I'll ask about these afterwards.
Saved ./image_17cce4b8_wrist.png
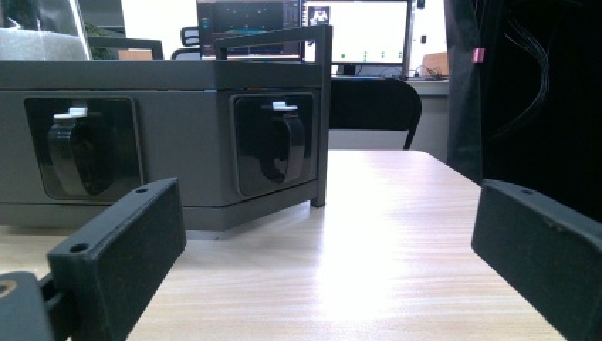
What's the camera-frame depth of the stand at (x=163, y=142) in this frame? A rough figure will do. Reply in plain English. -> 18 centimetres.
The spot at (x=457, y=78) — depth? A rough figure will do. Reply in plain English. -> I'd say 133 centimetres.
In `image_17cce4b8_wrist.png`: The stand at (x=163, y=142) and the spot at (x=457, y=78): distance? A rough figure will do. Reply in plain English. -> Around 143 centimetres.
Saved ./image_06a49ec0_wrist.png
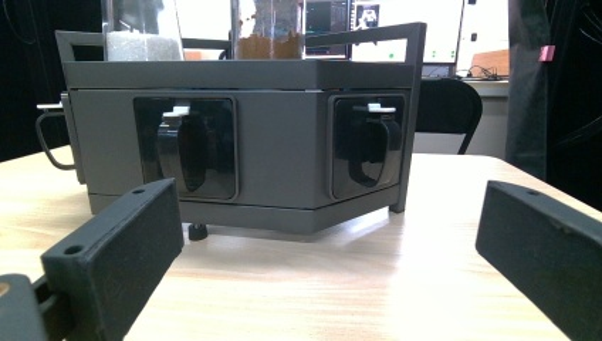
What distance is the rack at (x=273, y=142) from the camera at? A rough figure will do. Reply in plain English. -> Roughly 18 centimetres from the viewpoint.
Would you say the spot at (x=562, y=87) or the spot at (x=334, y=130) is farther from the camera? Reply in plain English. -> The spot at (x=562, y=87) is further.
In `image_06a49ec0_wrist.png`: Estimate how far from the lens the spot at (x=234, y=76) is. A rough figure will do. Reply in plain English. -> Approximately 17 centimetres.
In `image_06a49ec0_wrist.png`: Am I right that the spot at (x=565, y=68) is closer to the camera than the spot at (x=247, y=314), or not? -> no
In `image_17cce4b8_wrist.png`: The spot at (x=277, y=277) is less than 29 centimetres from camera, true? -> yes
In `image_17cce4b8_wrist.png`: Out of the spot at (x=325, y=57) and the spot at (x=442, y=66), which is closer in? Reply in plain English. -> The spot at (x=325, y=57), by the look of it.
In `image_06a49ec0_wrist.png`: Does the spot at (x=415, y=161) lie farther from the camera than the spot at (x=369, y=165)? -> yes
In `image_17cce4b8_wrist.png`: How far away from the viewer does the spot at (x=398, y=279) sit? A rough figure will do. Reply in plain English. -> The camera is 17 centimetres from the spot at (x=398, y=279).
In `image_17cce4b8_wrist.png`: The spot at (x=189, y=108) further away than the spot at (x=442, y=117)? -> no
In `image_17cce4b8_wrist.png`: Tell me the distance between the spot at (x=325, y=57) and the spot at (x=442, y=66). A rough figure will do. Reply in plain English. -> Estimated: 203 centimetres.
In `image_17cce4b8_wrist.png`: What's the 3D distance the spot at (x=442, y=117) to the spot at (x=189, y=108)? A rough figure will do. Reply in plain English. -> My estimate is 172 centimetres.
